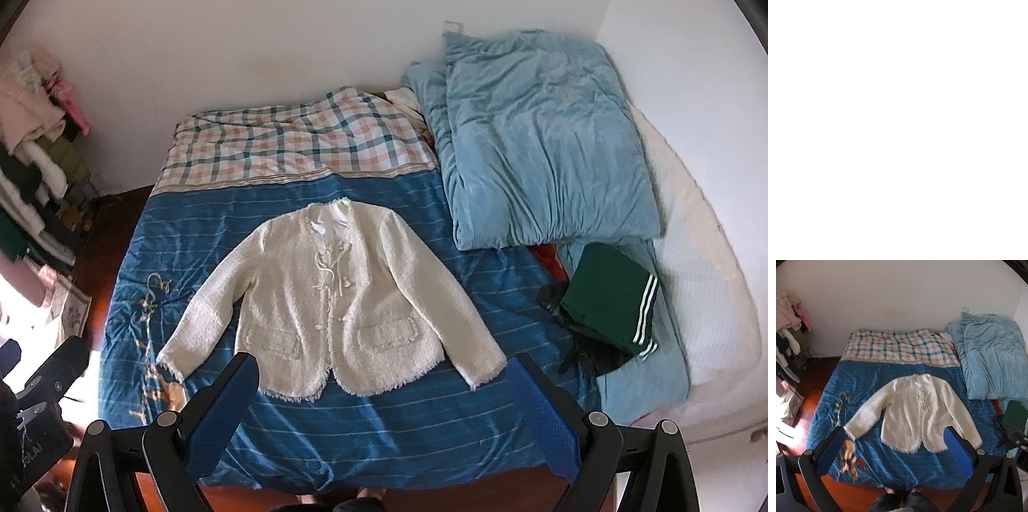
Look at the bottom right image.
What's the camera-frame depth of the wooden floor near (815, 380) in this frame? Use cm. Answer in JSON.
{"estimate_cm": 138.7}
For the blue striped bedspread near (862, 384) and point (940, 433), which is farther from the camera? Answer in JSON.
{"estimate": "blue striped bedspread near (862, 384)"}
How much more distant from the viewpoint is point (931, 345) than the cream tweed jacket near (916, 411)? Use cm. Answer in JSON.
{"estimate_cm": 33.9}
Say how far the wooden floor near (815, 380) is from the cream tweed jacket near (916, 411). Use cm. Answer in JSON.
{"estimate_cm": 150.2}
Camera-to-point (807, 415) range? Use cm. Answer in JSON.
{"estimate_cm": 108.2}
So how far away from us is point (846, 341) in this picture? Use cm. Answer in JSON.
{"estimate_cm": 139.4}
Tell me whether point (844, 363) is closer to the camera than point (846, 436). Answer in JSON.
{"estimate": false}
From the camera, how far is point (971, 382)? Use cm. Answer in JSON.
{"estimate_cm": 80.4}
